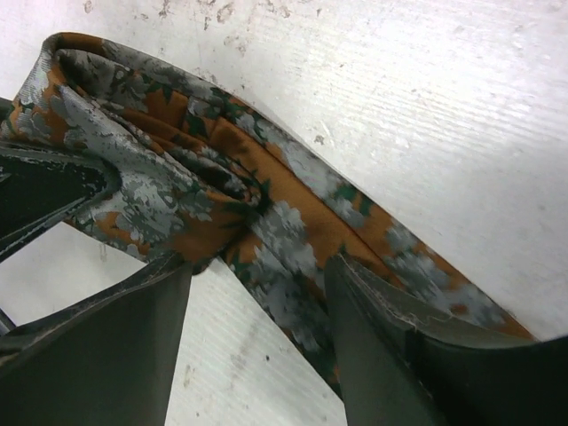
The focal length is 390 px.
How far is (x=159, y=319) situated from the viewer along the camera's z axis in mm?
106

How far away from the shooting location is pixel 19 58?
9.94 inches

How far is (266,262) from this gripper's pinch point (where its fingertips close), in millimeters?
25

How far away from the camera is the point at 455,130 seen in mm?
139

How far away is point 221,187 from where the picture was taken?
0.16m

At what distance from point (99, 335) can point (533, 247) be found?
0.437ft

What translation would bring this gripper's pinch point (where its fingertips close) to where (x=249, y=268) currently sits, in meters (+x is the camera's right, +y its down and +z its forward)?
(-0.005, 0.007, 0.028)

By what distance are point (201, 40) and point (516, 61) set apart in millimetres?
133

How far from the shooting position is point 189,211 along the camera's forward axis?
14.4cm

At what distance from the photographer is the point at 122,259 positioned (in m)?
0.22

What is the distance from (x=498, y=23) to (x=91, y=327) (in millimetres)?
149

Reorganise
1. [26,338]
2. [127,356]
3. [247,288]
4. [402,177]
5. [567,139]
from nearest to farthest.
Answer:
1. [26,338]
2. [127,356]
3. [567,139]
4. [402,177]
5. [247,288]

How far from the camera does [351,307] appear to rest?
0.11m

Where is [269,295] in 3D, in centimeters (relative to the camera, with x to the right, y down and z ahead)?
(-0.7, 3.7, 17.6)

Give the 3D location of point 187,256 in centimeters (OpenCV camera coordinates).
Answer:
(-4.1, 1.9, 16.1)

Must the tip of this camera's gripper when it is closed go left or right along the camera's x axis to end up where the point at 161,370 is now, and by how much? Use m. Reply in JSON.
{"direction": "left", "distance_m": 0.024}

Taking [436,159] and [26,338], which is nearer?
[26,338]

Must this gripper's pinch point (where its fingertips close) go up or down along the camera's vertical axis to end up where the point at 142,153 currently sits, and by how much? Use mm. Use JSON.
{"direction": "up", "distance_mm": 39}

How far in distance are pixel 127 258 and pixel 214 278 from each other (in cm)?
6.4

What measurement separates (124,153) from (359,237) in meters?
0.09

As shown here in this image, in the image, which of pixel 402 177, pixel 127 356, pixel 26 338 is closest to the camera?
pixel 26 338

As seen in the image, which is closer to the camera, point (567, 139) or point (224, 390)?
point (567, 139)

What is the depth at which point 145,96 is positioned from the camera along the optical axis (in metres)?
0.15

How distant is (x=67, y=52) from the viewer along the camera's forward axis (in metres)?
0.13

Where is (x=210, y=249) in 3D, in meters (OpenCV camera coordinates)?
(-0.032, 0.016, 0.164)

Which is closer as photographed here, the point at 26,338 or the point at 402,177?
the point at 26,338

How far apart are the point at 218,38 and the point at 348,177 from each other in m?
0.09
